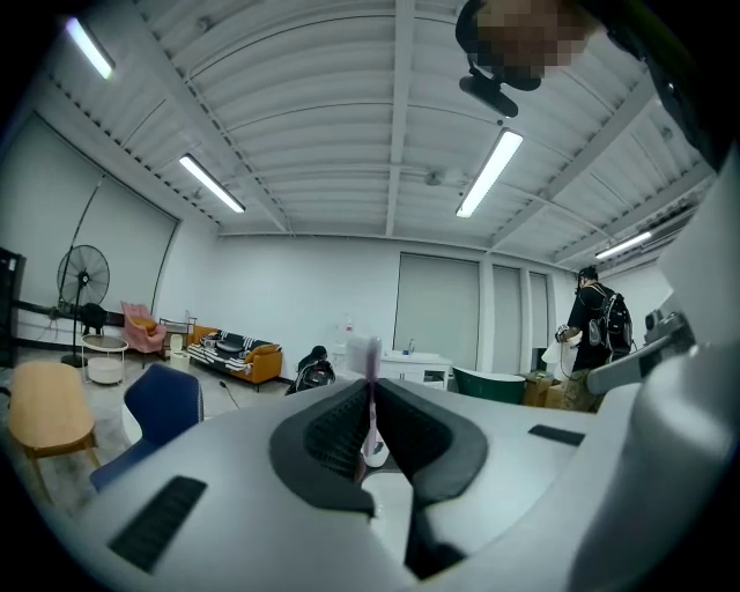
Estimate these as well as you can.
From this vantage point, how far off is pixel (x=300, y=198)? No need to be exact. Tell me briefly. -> From the lens, pixel (x=300, y=198) is about 2.3 metres away.
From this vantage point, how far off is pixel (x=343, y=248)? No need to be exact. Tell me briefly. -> From the lens, pixel (x=343, y=248) is about 3.0 metres away.
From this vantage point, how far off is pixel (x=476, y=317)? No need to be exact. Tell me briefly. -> From the lens, pixel (x=476, y=317) is about 2.9 metres away.
